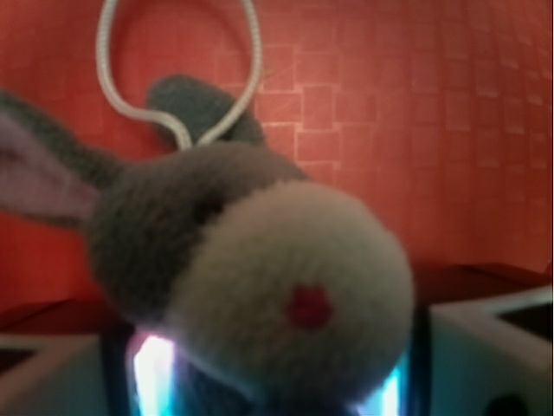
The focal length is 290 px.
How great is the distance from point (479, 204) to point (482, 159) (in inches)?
0.41

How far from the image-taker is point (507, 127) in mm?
63

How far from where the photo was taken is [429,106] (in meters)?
0.062

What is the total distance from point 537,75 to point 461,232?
45mm

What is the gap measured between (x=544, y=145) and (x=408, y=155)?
0.129ft

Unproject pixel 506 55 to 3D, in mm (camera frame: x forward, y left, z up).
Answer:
(62, -59, 38)

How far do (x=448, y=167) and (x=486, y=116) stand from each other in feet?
0.052

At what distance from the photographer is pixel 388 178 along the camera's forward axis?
0.062m

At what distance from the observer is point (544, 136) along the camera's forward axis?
0.210 ft

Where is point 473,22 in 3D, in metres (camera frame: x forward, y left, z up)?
(0.061, -0.050, 0.045)

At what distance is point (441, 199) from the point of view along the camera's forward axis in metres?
0.063

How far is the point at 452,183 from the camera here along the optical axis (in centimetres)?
6.3

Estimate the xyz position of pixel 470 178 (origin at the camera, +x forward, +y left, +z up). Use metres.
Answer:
(0.063, -0.048, 0.008)

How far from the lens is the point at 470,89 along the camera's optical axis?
62mm

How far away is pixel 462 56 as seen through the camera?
0.061m

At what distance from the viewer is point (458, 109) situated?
6.2cm
